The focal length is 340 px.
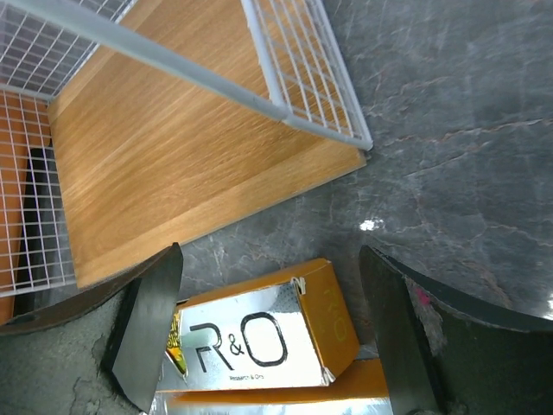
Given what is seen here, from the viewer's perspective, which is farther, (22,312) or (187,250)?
(22,312)

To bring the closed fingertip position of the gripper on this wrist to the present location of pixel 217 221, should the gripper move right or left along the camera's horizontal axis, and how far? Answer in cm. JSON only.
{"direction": "left", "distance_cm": 3.4}

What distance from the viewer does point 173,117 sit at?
0.766 ft

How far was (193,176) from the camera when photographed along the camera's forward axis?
223 millimetres

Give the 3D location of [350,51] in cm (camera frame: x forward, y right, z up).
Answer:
(17.5, 3.9, 8.2)

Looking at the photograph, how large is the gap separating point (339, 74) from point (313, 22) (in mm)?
31

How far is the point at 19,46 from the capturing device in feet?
0.936

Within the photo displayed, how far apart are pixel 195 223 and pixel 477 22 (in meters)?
0.183

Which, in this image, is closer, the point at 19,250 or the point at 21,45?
the point at 21,45

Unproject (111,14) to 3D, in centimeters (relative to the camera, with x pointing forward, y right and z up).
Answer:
(27.2, -13.4, 15.8)

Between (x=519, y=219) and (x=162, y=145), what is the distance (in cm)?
21.4

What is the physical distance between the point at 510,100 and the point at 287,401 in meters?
0.161

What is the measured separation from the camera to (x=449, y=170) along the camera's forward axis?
0.492ft

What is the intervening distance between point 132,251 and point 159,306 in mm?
159

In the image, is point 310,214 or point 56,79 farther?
point 56,79

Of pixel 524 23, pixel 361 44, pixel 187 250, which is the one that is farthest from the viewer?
pixel 187 250

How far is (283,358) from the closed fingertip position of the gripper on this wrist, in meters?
0.047

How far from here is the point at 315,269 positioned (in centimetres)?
16.1

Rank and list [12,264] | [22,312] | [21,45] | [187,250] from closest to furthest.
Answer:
[187,250] → [21,45] → [12,264] → [22,312]

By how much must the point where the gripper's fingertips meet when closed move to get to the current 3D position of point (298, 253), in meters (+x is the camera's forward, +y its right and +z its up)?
(0.046, 0.015, -0.005)

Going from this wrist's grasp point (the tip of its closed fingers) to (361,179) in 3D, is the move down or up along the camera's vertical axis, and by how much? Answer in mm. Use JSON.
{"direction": "up", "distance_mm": 36}

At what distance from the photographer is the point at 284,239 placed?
200 millimetres

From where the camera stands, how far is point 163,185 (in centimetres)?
24.0

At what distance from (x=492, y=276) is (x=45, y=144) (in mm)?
400

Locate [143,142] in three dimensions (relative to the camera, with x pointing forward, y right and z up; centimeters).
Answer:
(25.4, -9.9, 5.0)

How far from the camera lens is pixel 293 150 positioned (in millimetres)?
179

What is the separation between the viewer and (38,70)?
1.025 ft
